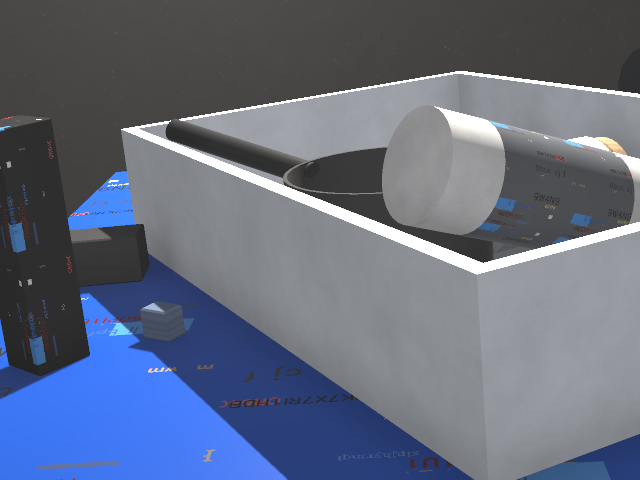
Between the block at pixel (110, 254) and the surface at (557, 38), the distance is 280 centimeters.
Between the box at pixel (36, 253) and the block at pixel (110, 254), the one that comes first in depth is the box.
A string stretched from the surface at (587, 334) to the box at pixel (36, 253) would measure 39 centimeters.
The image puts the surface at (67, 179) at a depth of 331 centimeters.
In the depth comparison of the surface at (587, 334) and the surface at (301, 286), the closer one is the surface at (587, 334).
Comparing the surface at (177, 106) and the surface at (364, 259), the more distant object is the surface at (177, 106).
